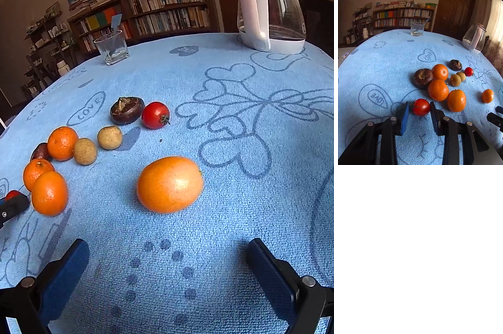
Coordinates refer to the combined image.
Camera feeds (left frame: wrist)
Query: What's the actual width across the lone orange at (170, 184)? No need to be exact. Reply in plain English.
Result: 4 cm or so.
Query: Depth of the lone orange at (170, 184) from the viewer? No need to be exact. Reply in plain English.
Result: Approximately 12 cm.
